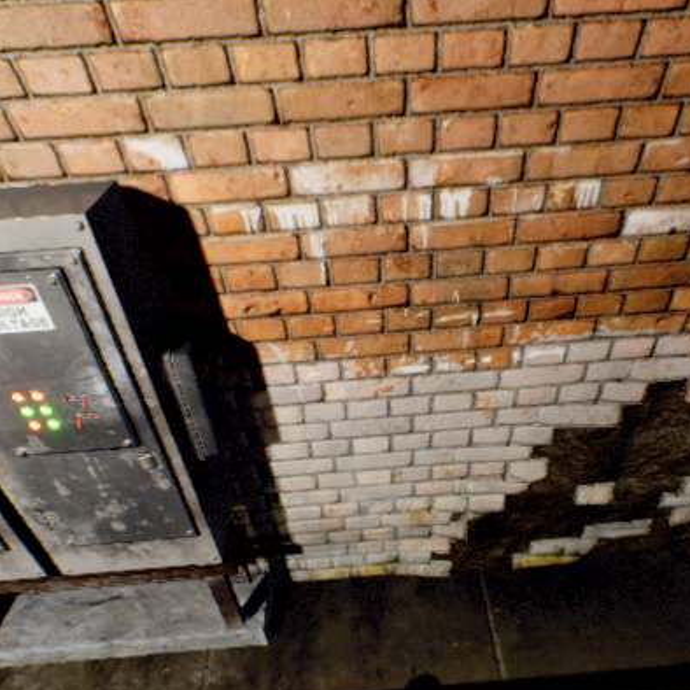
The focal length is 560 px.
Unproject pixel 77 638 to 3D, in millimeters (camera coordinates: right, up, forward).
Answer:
(-1153, -1280, 2386)

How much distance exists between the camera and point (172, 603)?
2481mm

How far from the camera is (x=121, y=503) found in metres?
1.85

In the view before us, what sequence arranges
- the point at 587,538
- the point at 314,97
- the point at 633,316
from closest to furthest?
the point at 314,97, the point at 633,316, the point at 587,538

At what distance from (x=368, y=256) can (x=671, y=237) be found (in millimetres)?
907

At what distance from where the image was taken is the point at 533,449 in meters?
2.15

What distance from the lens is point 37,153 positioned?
5.00 feet

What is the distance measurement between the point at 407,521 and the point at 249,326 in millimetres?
1148

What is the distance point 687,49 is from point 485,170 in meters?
0.52

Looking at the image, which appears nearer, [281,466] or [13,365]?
[13,365]

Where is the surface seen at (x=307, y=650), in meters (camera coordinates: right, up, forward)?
(-0.16, -1.35, 2.33)

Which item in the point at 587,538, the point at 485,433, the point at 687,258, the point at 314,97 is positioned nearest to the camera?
the point at 314,97

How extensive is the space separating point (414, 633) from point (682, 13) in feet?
7.59

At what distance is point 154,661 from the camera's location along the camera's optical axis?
238 cm

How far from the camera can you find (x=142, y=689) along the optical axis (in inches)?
89.5

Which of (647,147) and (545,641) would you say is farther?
(545,641)

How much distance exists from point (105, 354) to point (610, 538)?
90.0 inches

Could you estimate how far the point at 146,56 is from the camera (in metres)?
1.38

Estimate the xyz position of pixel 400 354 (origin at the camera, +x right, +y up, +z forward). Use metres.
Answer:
(0.19, -0.04, 1.91)

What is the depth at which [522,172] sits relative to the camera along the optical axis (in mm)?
1543

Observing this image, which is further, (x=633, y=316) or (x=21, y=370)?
(x=633, y=316)

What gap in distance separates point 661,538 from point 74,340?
8.48 ft

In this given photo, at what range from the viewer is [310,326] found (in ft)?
6.04
